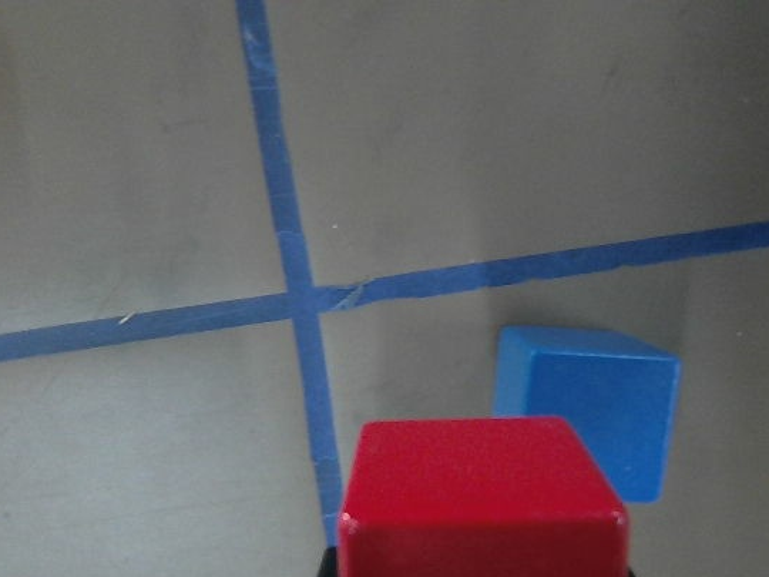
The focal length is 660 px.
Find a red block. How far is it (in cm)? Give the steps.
Location: (482, 527)
Edge pixels: (339, 550), (625, 550)
Apparent size = 625 - 339 = 286 px
Physical size ≈ 5.2 cm
Depth = focal length * physical size / apparent size = 660 * 5.2 / 286 = 12.0 cm
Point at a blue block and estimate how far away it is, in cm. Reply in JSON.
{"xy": [603, 381], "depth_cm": 20.8}
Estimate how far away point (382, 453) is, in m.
0.14
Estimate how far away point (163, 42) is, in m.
0.23
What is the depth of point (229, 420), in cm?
25.3
